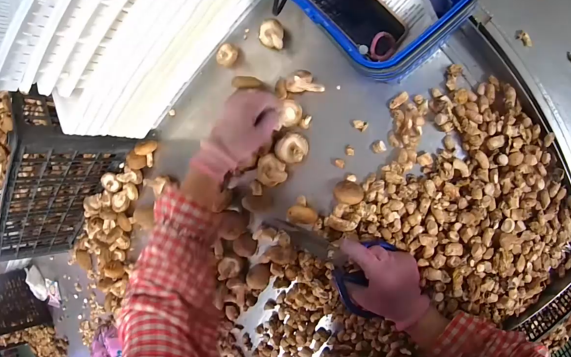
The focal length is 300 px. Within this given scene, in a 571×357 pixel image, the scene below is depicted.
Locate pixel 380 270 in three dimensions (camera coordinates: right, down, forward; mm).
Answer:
(116, 109, 335)

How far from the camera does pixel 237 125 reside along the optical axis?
39.3 cm

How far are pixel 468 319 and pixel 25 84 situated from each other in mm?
693

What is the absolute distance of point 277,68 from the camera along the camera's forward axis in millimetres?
478

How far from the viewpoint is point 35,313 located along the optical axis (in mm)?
865

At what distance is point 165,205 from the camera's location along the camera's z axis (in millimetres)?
355

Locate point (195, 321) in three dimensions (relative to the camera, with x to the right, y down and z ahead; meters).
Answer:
(-0.111, 0.195, 0.357)

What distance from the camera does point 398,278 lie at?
0.333 m

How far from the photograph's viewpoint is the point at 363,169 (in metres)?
0.430

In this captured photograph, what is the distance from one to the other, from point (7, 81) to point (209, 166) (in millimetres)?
341

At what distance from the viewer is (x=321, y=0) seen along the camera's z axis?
0.415 m

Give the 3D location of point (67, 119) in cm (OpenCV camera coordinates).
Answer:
(-37.3, -10.0, 41.1)

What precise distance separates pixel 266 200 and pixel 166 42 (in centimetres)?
29.2

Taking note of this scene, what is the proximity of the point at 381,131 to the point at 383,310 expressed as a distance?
0.242 meters

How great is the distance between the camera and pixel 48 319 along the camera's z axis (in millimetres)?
906

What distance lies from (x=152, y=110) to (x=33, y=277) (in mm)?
1019

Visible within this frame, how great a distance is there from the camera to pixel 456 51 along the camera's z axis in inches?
13.94
